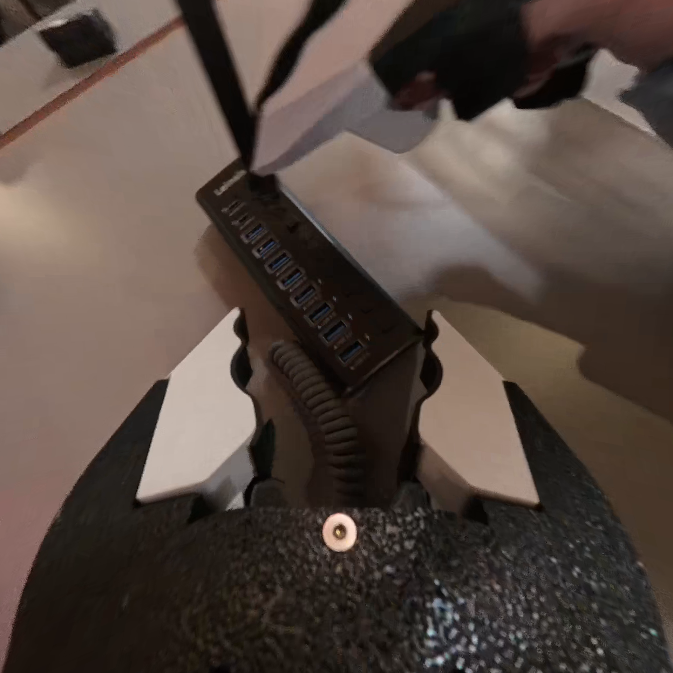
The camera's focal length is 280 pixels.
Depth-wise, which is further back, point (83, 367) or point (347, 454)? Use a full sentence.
When point (83, 367) and point (347, 454) are compared by camera distance, the farther is point (83, 367).
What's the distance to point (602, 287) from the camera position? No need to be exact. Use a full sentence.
From the viewpoint of this photo, point (602, 287) is 16 cm away.
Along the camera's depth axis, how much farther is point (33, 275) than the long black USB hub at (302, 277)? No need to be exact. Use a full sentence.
Compared with the long black USB hub at (302, 277), point (33, 275) is farther from the lens by 5 cm.
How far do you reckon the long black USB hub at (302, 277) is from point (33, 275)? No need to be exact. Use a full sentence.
The straight-line distance between the long black USB hub at (302, 277) and point (33, 275) is 21 cm.
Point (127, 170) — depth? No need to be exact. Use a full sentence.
As far as I can tell, point (127, 170) is 24 cm from the camera.
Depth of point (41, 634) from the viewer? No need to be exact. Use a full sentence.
Measured from the camera, point (41, 634) is 4 cm away.
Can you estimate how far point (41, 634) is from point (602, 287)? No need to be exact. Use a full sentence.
The distance from point (602, 287) to point (41, 634) is 24 cm.
